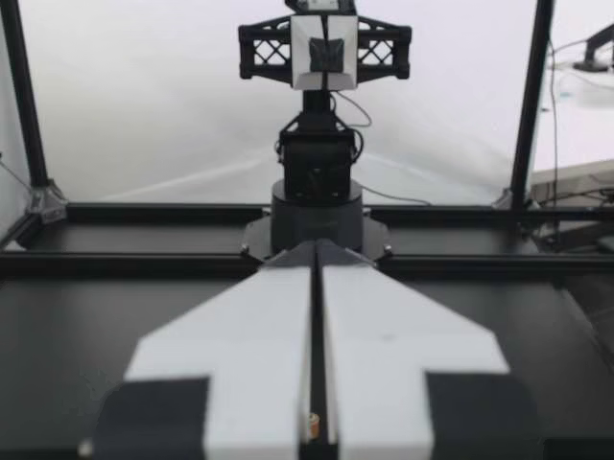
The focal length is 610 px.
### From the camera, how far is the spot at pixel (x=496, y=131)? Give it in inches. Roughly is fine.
38 inches.

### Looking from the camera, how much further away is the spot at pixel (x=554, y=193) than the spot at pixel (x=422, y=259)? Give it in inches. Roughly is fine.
10 inches.

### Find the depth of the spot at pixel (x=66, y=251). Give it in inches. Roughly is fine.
32 inches.

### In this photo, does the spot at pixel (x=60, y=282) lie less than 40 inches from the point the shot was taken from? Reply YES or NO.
YES.

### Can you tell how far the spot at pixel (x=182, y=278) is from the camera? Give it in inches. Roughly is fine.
31 inches.

